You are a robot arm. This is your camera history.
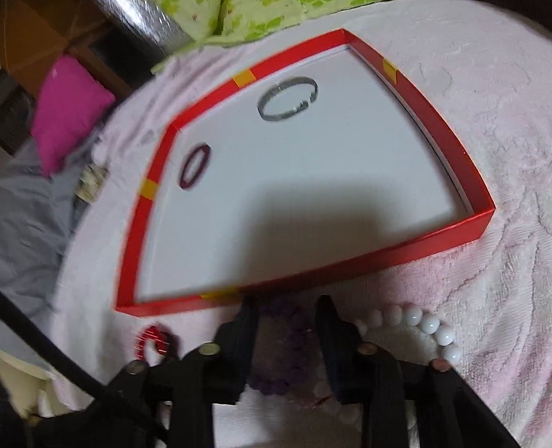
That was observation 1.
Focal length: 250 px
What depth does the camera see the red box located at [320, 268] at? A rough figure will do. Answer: 10 cm
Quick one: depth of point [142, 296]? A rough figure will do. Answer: 20 cm
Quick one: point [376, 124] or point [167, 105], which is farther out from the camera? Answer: Point [167, 105]
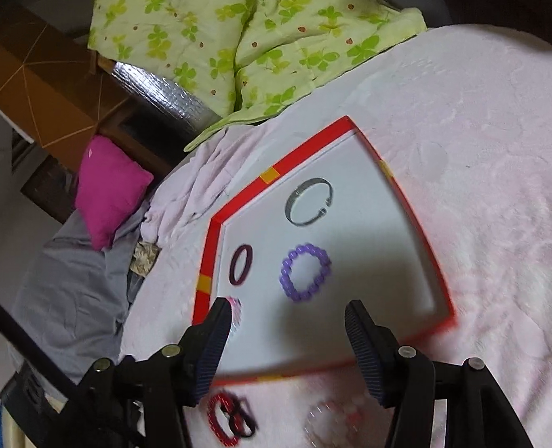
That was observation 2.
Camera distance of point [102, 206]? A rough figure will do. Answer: 74 cm
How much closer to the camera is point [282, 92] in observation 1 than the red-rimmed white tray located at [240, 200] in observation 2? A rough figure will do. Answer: 14 cm
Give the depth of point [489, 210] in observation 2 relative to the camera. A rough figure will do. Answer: 14 cm
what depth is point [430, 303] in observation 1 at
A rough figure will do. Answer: 9 cm
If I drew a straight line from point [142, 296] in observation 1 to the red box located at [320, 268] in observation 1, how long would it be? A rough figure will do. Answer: 18 cm
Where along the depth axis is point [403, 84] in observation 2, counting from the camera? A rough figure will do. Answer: 30 cm
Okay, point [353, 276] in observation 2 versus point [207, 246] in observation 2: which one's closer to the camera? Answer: Point [353, 276] in observation 2
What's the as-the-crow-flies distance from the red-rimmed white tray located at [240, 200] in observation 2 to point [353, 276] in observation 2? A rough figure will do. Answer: 23 cm
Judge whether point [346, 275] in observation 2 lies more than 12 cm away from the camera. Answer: Yes
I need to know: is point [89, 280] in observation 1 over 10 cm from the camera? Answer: Yes
